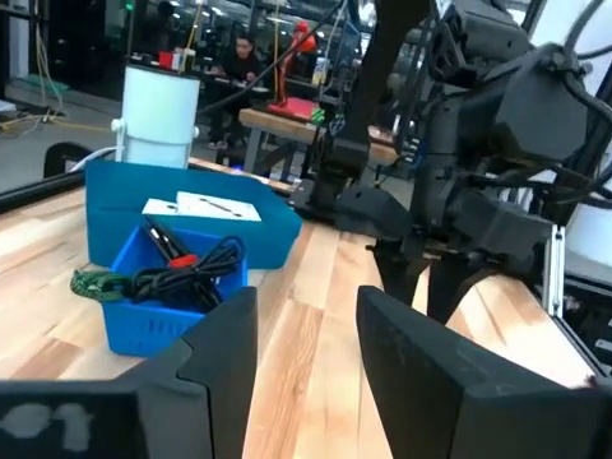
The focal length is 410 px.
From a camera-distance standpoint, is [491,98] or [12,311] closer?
[491,98]

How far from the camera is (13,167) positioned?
274.7cm

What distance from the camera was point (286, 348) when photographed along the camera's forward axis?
0.386 metres

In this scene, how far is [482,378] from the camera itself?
0.063m

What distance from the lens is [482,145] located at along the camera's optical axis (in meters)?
0.317

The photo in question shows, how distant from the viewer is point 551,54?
0.289 meters

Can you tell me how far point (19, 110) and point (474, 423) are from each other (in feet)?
15.877

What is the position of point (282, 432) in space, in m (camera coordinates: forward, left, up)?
(0.293, 0.017, -0.146)

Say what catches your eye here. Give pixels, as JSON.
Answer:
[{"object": "black-and-green cord", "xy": [147, 286]}]

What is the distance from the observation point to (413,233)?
0.347m

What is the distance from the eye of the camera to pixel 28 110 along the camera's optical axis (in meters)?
3.966

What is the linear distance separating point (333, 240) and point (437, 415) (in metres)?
0.622

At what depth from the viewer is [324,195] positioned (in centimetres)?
74.8

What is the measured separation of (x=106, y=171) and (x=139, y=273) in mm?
313

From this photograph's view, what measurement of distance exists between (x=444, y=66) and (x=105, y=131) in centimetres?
432.8

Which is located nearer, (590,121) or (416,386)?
(416,386)

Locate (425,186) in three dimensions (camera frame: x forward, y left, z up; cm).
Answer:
(36.0, -10.0, 3.6)

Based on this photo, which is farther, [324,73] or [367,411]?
[324,73]
